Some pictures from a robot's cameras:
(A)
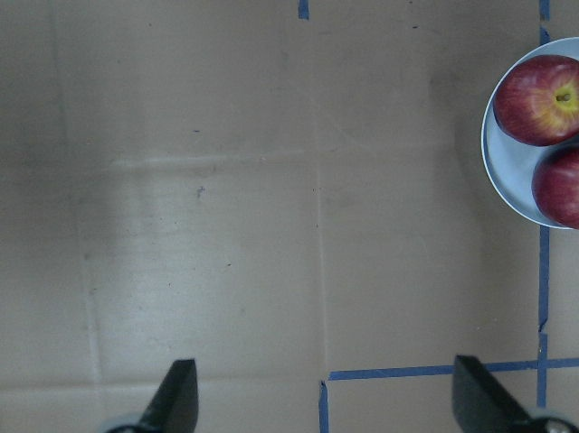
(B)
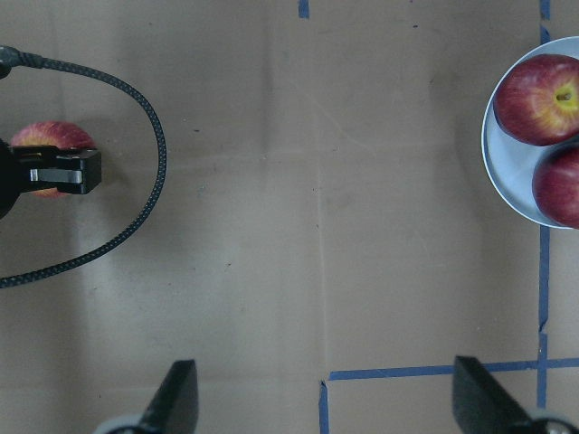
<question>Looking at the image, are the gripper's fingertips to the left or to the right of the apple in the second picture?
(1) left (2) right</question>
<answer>1</answer>
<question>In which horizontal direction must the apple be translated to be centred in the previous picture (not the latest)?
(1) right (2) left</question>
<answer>2</answer>
